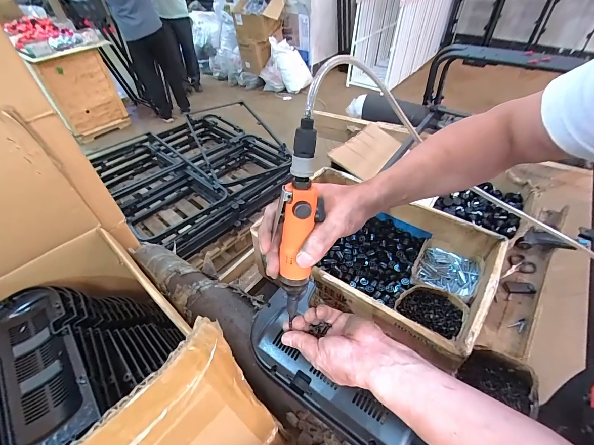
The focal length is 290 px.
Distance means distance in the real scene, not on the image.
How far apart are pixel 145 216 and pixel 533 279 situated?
189.1 centimetres

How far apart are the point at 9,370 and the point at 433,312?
31.19 inches

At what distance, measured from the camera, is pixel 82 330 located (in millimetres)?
506

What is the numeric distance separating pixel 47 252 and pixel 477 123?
2.549 ft

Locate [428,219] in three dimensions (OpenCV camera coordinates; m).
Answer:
(0.342, -0.009, 0.766)

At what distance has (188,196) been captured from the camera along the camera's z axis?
74.25 inches

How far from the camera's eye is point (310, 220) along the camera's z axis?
330mm

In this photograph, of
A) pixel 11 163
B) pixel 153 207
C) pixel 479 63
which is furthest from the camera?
pixel 153 207

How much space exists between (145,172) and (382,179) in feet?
7.124

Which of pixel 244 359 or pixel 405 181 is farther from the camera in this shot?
pixel 244 359

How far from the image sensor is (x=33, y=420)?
42.0cm

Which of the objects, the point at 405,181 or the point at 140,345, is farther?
the point at 140,345

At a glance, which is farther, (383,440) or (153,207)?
(153,207)

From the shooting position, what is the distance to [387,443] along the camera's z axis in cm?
37.0

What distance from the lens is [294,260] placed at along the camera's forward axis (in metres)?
0.344

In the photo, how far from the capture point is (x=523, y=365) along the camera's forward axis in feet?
1.949

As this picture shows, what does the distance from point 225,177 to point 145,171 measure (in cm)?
63.8

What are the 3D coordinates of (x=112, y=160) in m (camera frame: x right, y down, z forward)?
(-1.257, -0.426, 2.006)

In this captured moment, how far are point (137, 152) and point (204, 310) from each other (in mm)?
1908

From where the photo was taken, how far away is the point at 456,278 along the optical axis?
745 mm

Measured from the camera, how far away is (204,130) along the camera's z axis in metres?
2.281

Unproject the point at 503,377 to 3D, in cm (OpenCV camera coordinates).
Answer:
(42.6, 32.1, 60.8)

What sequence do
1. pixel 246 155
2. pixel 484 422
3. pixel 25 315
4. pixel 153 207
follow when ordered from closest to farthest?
pixel 484 422, pixel 25 315, pixel 153 207, pixel 246 155
